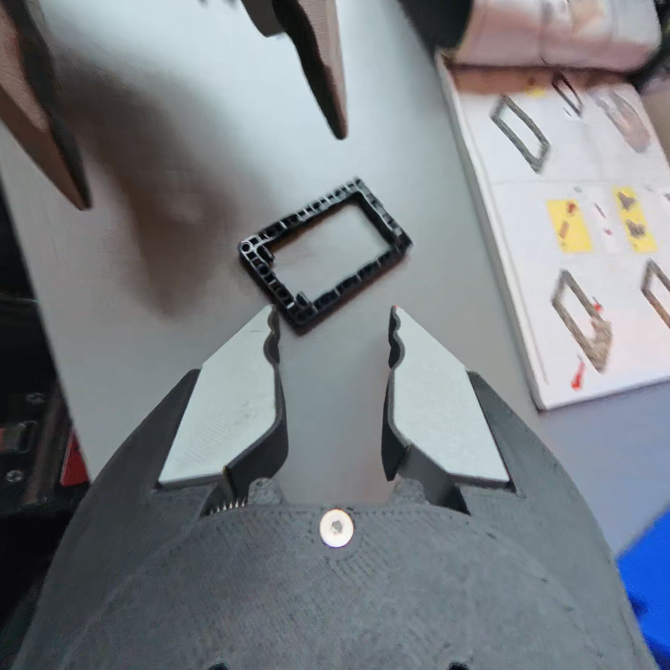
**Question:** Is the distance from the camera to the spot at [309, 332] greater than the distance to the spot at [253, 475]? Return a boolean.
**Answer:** true

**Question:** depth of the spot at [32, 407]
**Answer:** Looks like 132 millimetres.

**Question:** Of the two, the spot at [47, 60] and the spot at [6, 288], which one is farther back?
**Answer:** The spot at [6, 288] lies farther out.

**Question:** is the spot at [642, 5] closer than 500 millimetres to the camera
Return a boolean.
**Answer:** true

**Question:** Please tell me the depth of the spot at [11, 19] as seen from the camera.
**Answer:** 72 millimetres, roughly.

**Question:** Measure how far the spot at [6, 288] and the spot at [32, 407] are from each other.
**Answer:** Straight line: 56 millimetres.

